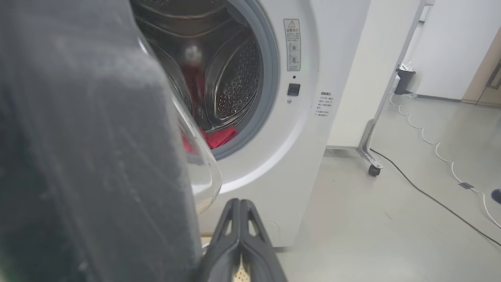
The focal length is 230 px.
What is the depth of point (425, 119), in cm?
181.8
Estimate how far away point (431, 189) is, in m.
0.983
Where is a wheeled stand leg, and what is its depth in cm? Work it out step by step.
Location: (375, 168)
Opposite edges: (365, 129), (372, 176)
Size in the image = √((372 - 365)² + (176 - 129)²) = 48 px
Physical size ≈ 22.7 cm
Depth = focal length · physical size / size in the image = 230 · 22.7 / 48 = 108.8 cm
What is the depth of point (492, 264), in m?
0.665
